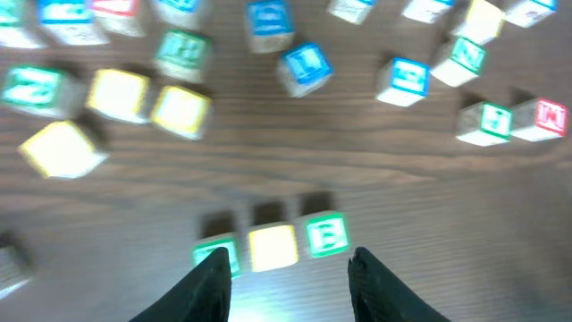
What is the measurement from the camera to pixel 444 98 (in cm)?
29.2

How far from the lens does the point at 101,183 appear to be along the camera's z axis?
0.233 m

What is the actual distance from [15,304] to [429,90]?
39.6 centimetres

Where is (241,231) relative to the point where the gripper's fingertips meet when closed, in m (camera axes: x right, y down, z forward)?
(-0.038, 0.025, 0.151)

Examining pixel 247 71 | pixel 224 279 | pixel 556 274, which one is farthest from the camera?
pixel 556 274

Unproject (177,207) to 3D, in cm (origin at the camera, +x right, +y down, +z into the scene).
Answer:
(-9.2, 3.8, 24.0)

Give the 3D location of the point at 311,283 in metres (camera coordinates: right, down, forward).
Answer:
(0.020, 0.105, 0.251)

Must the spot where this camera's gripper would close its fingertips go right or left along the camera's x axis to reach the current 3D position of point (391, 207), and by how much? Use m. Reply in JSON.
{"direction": "right", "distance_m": 0.098}

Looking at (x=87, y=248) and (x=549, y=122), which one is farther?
(x=549, y=122)

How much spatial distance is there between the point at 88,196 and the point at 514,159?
1.315ft

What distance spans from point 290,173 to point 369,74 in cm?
12.4

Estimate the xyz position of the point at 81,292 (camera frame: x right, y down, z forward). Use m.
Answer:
(-0.160, 0.101, 0.223)

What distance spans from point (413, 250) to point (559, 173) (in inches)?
7.41

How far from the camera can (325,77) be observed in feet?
0.815

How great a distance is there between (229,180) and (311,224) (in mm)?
80

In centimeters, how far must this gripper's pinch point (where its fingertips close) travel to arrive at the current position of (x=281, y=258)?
12.9

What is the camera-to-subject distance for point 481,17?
0.900 ft

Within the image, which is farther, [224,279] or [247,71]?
[247,71]

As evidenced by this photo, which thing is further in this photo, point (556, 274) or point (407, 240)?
point (556, 274)

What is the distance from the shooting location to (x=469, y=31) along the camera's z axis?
0.908ft

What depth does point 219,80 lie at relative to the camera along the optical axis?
0.257 meters

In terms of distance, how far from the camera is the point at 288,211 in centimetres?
25.4

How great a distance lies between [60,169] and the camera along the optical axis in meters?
0.202

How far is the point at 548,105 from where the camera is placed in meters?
0.274

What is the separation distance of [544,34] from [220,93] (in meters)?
0.365

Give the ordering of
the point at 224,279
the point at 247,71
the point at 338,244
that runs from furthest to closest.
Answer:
1. the point at 247,71
2. the point at 338,244
3. the point at 224,279

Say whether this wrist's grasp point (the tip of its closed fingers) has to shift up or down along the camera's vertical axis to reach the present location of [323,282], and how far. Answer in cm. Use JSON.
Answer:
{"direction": "down", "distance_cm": 7.1}
